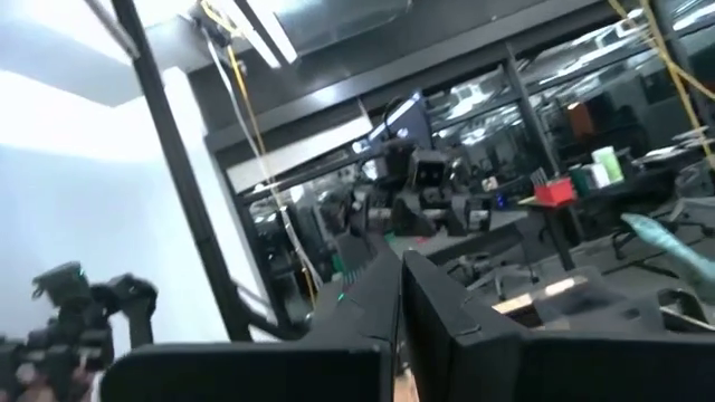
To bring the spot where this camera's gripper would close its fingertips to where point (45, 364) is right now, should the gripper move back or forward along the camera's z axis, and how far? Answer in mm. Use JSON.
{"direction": "forward", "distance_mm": 385}

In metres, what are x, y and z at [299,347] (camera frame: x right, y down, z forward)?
(-0.006, 0.014, 0.035)

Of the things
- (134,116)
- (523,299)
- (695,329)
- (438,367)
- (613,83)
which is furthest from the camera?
(613,83)

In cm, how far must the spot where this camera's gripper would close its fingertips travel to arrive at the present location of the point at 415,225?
35.6

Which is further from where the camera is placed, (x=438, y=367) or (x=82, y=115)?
(x=82, y=115)

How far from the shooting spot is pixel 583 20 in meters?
2.996

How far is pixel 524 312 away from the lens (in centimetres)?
76.8

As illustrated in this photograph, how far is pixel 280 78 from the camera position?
329.4cm

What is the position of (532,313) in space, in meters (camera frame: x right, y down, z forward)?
(0.353, 0.234, 0.752)

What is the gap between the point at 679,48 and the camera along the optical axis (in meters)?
3.155

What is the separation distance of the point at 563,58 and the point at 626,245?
179.7 cm

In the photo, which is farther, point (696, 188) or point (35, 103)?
point (696, 188)

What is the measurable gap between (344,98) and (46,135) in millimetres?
2145

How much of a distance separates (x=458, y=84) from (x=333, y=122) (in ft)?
4.027

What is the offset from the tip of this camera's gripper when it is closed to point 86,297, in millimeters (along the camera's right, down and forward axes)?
(-459, 137, 469)

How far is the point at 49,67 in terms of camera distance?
227.1 centimetres

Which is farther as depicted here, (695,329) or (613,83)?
(613,83)

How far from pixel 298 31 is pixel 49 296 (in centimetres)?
267.5

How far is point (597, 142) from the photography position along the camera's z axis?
10.889ft

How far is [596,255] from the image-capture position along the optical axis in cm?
327.7

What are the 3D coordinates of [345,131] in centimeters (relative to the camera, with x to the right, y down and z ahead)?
(-17.1, -67.5, 348.0)

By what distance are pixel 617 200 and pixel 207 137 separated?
3842 millimetres

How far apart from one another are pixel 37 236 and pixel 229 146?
70.30 inches

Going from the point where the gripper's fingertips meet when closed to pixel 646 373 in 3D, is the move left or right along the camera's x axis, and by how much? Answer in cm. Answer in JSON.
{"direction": "right", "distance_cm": 1.7}

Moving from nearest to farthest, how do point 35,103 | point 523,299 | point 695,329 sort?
point 695,329 → point 523,299 → point 35,103

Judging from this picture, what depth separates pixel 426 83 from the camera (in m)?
3.251

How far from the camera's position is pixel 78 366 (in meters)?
0.512
